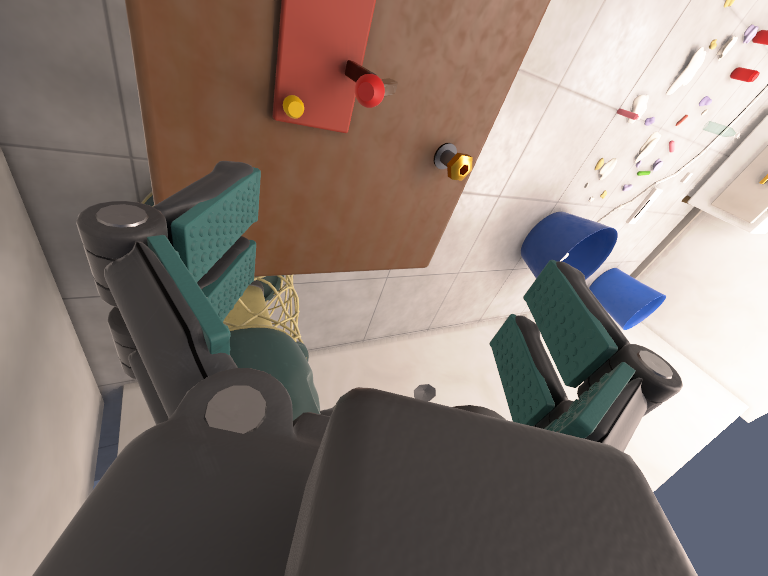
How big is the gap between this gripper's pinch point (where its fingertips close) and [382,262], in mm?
656

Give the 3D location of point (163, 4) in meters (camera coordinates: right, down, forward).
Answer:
(-0.245, -0.315, 0.362)

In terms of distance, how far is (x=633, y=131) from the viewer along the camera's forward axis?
2.140m

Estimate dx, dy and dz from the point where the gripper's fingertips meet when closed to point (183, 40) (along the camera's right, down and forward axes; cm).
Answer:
(-24.3, -28.7, 25.2)

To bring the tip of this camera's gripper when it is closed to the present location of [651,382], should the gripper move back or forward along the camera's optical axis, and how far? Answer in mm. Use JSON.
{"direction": "back", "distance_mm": 52}

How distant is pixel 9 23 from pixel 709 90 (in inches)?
137.19

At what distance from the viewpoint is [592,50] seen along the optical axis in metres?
1.585

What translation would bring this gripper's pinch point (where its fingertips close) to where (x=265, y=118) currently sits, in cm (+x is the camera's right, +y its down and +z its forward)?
(-17.8, -24.1, 34.3)

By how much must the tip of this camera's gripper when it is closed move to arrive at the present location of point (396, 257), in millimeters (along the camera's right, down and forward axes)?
(27, -67, 663)

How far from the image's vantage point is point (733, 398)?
328.1cm

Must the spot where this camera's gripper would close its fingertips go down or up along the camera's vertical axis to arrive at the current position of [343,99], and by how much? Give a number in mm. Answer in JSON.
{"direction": "up", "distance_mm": 279}

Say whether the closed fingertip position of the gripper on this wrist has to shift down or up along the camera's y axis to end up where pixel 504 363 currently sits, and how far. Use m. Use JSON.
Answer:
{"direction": "down", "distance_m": 0.040}

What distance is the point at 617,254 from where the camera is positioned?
3.376 meters

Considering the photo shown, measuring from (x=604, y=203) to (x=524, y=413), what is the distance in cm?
308.0

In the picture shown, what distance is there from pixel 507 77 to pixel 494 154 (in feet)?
4.102

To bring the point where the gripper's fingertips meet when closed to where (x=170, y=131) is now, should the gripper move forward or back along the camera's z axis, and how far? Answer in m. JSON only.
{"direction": "forward", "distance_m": 0.305}

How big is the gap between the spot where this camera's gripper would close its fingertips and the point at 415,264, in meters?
0.719

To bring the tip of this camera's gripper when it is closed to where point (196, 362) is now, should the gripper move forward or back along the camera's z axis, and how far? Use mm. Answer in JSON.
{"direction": "back", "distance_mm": 79}

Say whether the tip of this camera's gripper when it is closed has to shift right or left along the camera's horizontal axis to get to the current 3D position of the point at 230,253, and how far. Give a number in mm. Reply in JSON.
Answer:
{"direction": "left", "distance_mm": 60}

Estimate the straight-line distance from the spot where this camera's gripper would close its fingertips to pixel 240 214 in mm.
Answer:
61
